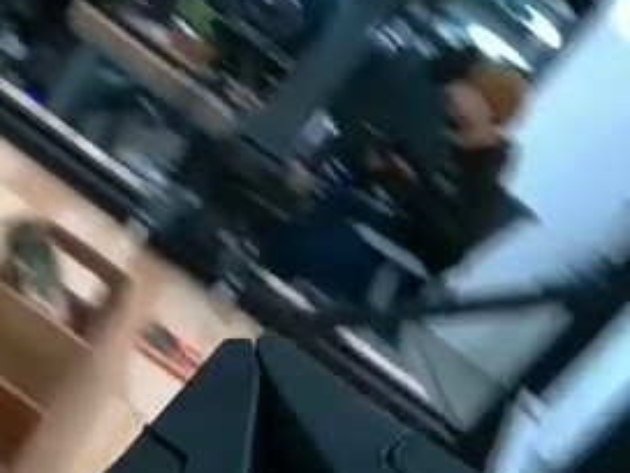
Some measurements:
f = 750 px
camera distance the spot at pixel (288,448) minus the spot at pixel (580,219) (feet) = -12.5
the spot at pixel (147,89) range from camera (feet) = 7.6
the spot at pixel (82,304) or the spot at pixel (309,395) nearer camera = spot at pixel (309,395)
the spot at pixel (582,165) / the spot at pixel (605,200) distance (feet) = 0.7
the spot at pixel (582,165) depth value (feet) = 12.7
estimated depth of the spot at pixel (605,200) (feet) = 12.8
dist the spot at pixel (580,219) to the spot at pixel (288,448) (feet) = 13.2
